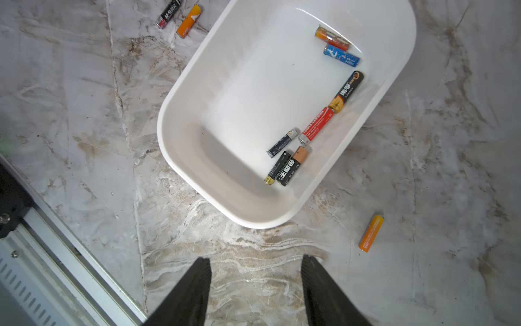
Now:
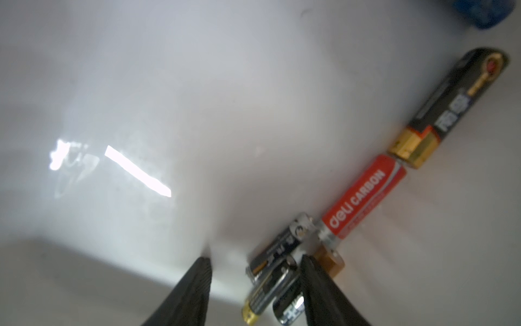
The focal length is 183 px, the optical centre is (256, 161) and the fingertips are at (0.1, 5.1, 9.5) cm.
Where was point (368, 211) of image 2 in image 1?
[320, 128]
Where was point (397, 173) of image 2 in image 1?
[330, 112]
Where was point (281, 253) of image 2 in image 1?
[283, 146]
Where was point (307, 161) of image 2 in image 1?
[295, 108]
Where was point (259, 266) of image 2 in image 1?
[274, 151]
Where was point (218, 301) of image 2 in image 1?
[255, 176]
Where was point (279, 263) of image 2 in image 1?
[283, 151]
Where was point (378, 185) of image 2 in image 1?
[323, 117]
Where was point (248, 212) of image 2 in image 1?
[270, 128]
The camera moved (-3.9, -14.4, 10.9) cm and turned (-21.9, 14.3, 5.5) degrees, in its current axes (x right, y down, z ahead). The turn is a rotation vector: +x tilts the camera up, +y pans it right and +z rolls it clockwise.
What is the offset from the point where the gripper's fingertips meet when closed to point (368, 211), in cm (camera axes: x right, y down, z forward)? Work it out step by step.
Match in image 1: (320, 128)
Lens distortion: small
Without the rotation = (320, 128) rotated by (21.9, -14.3, -5.5) degrees = (270, 46)
Shift in y = 46 - 211 = -165 px
Pixels from centre = 46 - 161 = -115 px
Depth = (focal length · move down - pixels from centre · move ahead) / shift = (183 · (-14.4) - (-115) · 10.9) / (-165) = (-2635.2 - (-1253.5)) / (-165) = -1381.7 / (-165) = 8.4 cm
Right of the camera ≈ 5.2 cm
Down from the camera ≈ 2.1 cm
From the fingertips = (right, down, depth) - fingertips = (5.2, 2.1, 8.4) - (0.1, 5.1, 9.5) = (5.1, -3.0, -1.1) cm
Between the fingers? no
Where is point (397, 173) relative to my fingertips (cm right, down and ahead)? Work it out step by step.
Match in image 1: (330, 112)
Lens distortion: small
Without the rotation = (330, 112) rotated by (21.9, -14.3, -5.5) degrees = (281, 25)
Shift in y = 25 - 173 = -148 px
Pixels from centre = 25 - 161 = -136 px
Depth = (focal length · move down - pixels from centre · move ahead) / shift = (183 · (-14.4) - (-136) · 10.9) / (-148) = (-2635.2 - (-1482.4)) / (-148) = -1152.8 / (-148) = 7.8 cm
Right of the camera = (x - centre x) · depth / focal length = (397 - 256) · 7.8 / 183 = 6.0 cm
Down from the camera = (y - centre y) · depth / focal length = (173 - 161) · 7.8 / 183 = 0.5 cm
From the fingertips = (right, down, depth) - fingertips = (6.0, 0.5, 7.8) - (0.1, 5.1, 9.5) = (5.9, -4.6, -1.7) cm
Between the fingers? no
